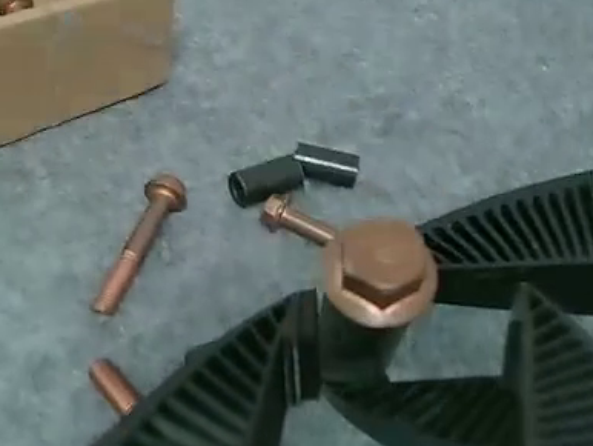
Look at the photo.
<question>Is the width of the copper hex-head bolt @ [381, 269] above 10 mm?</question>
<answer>Yes</answer>
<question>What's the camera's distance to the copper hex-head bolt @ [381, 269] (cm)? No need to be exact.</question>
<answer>~12 cm</answer>
